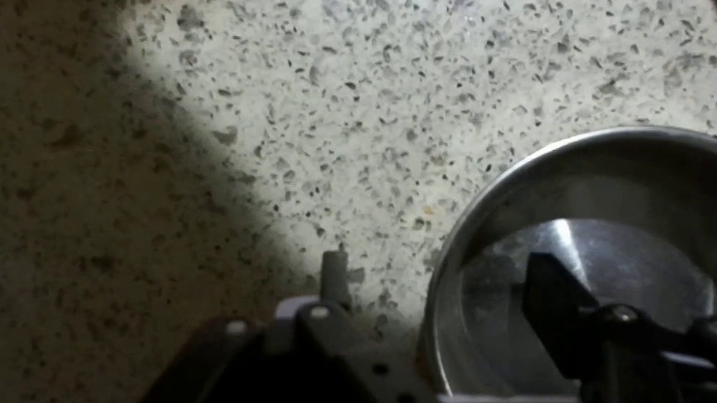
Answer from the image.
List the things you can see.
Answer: A round metal container, a speckled surface, gripper fingers
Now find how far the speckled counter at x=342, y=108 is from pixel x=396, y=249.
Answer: Roughly 5.5 cm
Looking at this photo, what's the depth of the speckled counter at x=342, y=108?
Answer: Roughly 19.0 cm
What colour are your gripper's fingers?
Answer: Black or dark grey
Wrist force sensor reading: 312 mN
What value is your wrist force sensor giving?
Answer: My wrist force sensor reads 312 mN.
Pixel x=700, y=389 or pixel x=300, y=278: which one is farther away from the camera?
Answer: Pixel x=300, y=278
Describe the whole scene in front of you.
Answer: I'm looking at a pale surface covered in grey flecks, with a dark shadow over the left side. A round, shiny metal container, partly cut off by the edge of the view, sits on the right. My dark gripper fingers reach in from the bottom, and one of them is over the container.
